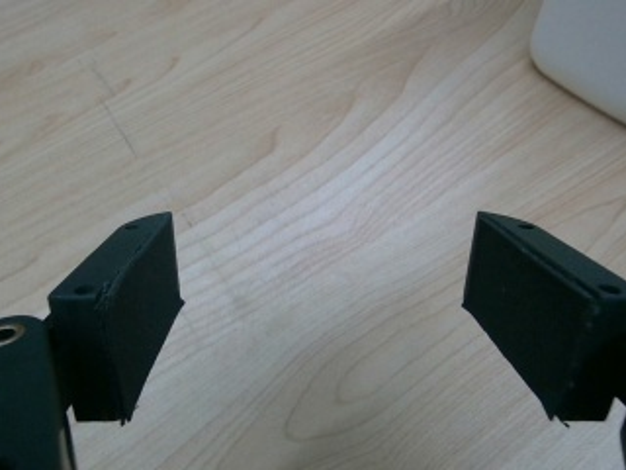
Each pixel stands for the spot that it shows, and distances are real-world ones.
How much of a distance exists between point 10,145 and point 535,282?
26.5 centimetres

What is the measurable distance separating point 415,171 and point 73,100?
20.4 centimetres

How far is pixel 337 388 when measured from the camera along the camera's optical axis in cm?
15.3

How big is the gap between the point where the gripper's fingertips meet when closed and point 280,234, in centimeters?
7.7

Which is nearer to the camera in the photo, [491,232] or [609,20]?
[491,232]

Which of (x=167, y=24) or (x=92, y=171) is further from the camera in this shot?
(x=167, y=24)

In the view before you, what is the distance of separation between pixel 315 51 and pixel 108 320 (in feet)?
0.76

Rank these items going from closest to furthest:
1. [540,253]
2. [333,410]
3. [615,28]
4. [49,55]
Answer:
[540,253], [333,410], [615,28], [49,55]

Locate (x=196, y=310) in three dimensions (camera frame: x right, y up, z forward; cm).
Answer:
(-4.8, -3.1, 17.1)

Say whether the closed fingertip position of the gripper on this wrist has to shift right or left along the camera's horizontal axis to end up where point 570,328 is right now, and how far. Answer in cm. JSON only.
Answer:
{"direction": "right", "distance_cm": 4.1}

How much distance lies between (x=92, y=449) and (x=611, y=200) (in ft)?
0.76

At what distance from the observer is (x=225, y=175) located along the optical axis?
20.9 cm

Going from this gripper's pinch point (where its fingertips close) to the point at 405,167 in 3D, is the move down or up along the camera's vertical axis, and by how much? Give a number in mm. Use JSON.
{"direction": "up", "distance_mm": 40}

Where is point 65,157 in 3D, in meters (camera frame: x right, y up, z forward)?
(-0.134, 0.042, 0.222)

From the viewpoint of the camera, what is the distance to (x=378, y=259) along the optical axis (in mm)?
180

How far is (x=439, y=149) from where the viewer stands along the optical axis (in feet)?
0.69

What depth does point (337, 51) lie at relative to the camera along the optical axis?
0.844 ft

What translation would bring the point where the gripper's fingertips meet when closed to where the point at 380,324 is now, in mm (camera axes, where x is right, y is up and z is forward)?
(23, -27, 51)

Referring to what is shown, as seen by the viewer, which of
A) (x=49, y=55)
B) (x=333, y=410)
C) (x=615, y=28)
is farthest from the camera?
(x=49, y=55)

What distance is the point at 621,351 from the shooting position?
0.07m

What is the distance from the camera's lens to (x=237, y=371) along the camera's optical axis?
0.16 metres

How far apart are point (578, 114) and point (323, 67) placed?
0.14 m

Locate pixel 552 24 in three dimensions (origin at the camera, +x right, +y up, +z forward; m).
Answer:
(0.117, 0.103, 0.213)

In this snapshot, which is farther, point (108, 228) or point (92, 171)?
point (92, 171)

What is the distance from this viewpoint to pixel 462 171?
0.20m

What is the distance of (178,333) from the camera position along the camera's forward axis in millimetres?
166

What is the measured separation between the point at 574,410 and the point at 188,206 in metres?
0.17
